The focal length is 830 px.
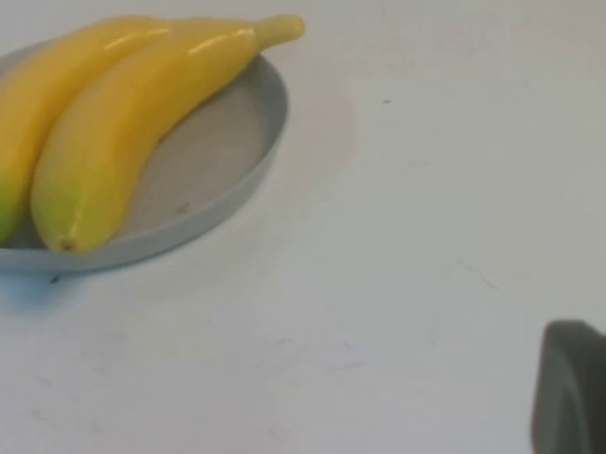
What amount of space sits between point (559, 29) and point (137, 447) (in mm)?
361

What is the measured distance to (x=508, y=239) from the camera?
0.364 metres

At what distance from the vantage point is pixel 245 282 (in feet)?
1.153

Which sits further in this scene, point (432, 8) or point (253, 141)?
point (432, 8)

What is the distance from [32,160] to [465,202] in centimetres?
19.5

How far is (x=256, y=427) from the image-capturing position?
0.294 metres

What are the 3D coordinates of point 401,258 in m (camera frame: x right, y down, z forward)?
(0.042, 0.014, 0.358)

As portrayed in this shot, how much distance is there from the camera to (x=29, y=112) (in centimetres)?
38.0

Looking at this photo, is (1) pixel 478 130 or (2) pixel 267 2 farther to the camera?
(2) pixel 267 2

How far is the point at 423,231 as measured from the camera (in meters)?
0.371

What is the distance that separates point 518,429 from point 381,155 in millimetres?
170

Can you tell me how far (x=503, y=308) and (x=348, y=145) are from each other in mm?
131

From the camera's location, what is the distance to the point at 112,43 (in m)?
0.424

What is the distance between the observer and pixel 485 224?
0.373 metres

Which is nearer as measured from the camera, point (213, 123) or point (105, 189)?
point (105, 189)

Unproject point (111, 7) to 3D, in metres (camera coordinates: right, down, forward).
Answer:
(-0.130, -0.148, 0.566)

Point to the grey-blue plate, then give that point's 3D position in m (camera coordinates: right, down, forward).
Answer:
[232, 151], at (-0.035, -0.038, 0.417)

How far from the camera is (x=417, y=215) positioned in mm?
380
